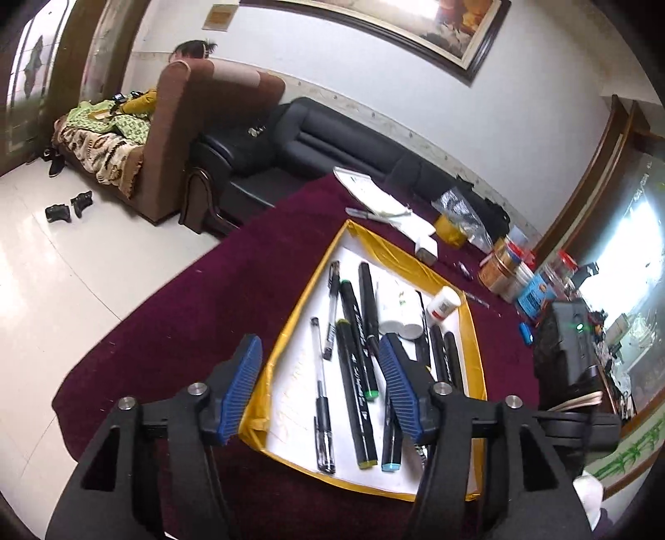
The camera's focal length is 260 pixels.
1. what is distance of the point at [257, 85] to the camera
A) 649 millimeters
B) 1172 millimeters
B)
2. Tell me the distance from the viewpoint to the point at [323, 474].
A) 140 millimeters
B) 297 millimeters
A)
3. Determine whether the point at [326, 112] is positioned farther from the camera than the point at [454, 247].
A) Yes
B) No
A)
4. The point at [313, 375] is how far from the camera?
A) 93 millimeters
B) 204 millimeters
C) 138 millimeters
B)
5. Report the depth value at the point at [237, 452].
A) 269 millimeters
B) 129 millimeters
B)
